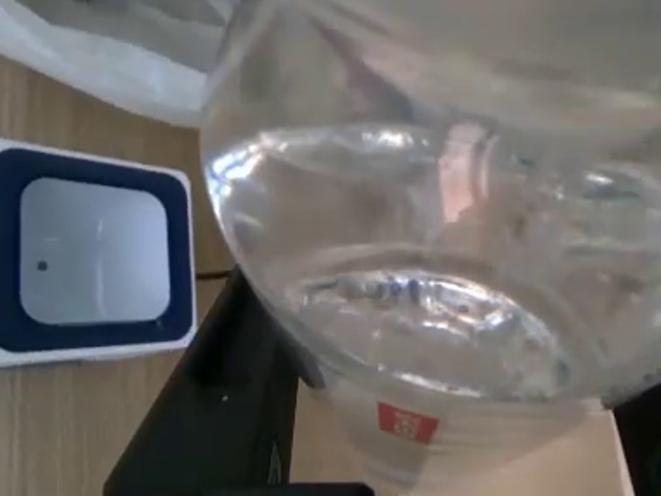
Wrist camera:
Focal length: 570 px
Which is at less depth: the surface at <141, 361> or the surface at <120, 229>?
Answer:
surface at <120, 229>
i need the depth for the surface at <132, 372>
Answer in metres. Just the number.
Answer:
0.339
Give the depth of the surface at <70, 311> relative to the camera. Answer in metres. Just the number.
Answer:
0.255
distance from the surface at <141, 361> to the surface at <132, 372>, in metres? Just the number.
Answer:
0.008
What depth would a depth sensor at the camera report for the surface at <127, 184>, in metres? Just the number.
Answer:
0.283
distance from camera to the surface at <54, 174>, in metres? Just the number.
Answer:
0.260
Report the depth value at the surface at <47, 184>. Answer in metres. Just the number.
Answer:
0.258
